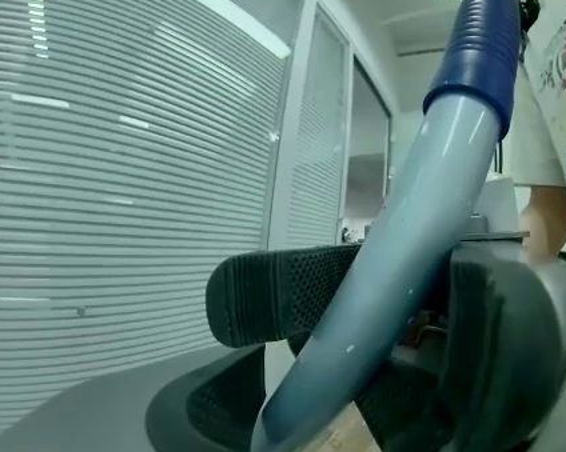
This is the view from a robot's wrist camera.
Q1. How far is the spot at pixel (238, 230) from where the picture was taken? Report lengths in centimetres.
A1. 66.8 cm

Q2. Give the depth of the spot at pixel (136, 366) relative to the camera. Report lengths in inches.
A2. 16.5 in

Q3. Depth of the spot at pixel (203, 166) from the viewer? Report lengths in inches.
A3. 22.3 in

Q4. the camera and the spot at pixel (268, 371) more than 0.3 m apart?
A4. yes

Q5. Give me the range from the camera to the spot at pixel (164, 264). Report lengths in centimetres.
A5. 49.9 cm

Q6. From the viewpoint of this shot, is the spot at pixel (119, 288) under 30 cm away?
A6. no

